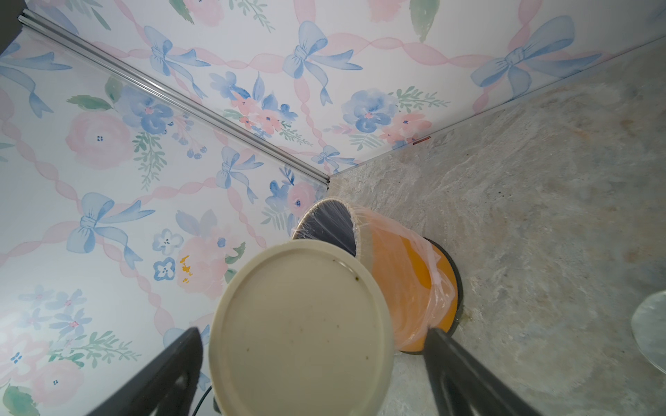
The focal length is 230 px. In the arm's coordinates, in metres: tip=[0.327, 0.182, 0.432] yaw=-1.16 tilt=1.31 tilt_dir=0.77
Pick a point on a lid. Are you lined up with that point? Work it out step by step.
Lid: pixel (301, 345)
Where the gripper would land if lowered straight down: (328, 342)
Error right in the image ≈ -0.009 m
Error up in the image ≈ -0.001 m
Image right, in the arm's axes = (cos(yaw), sin(yaw)) = (cos(-1.16), sin(-1.16)) = (0.399, -0.917)
Image up, in the arm's axes = (-sin(yaw), cos(yaw)) = (0.917, 0.399)
Move = error right × image right + error up × image up = -0.009 × (0.399, -0.917) + (-0.001) × (0.917, 0.399) = (-0.005, 0.008) m
Goal = tip + move = (0.327, 0.182) + (-0.005, 0.008) = (0.322, 0.190) m
Length of the move = √((-0.005)² + 0.008²) = 0.009 m
Lined up (within 0.02 m)? 0.009 < 0.02, so yes
